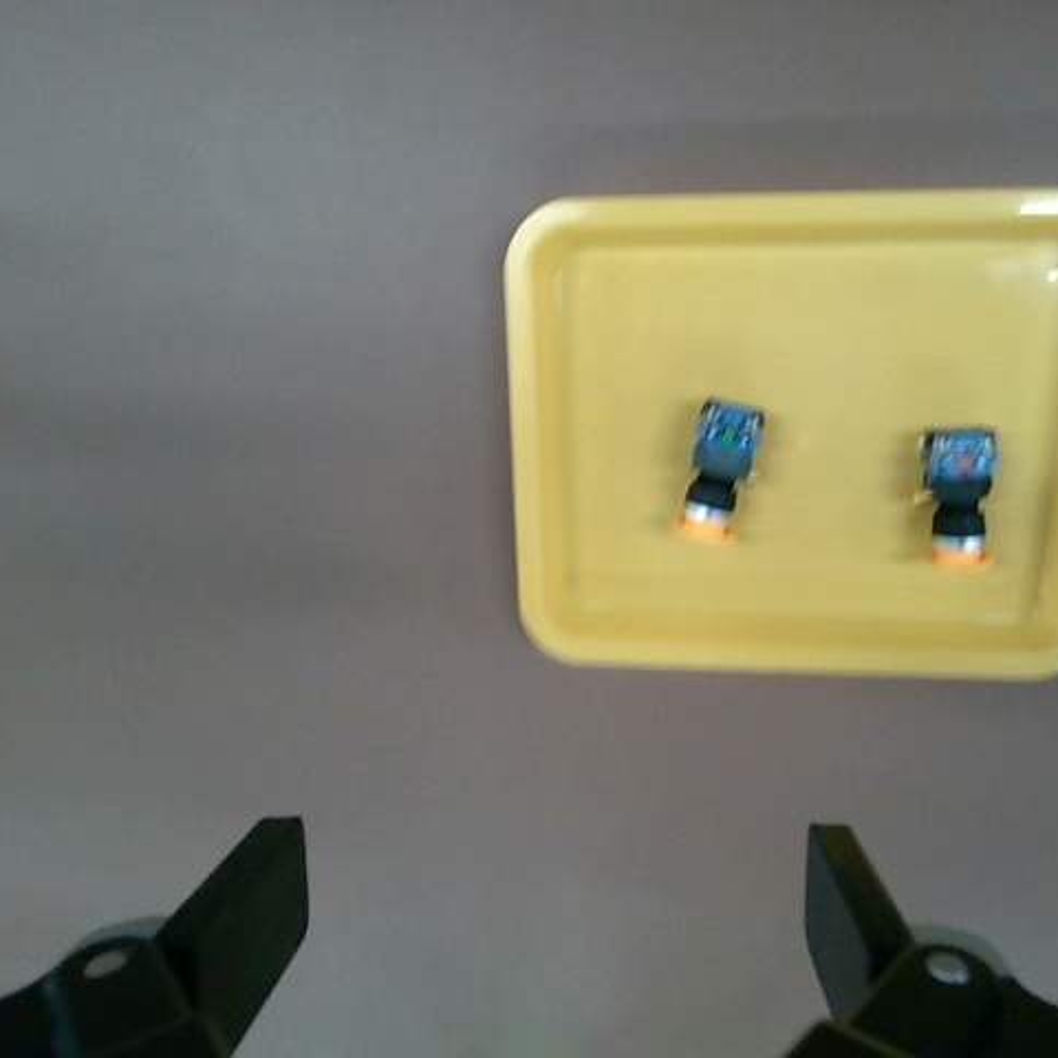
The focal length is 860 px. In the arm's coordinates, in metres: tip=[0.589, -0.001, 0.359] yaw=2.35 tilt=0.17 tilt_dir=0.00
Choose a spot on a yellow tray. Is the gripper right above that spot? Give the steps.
Yellow tray: pixel (825, 646)
Where the gripper would land: (669, 490)
Offset right in the picture ≈ 0.094 m
Offset up in the picture ≈ -0.089 m
Picture right, in the arm's axes = (cos(yaw), sin(yaw)) = (cos(2.35), sin(2.35)) = (-0.703, 0.711)
Picture up, in the arm's axes = (-sin(yaw), cos(yaw)) = (-0.711, -0.703)
Move = offset right × picture right + offset up × picture up = 0.094 × (-0.703, 0.711) + (-0.089) × (-0.711, -0.703) = (-0.003, 0.129) m
Goal = tip + move = (0.589, -0.001) + (-0.003, 0.129) = (0.586, 0.128) m
Length of the move = √((-0.003)² + 0.129²) = 0.129 m
Lined up (within 0.02 m)? 0.129 ≥ 0.02, so no
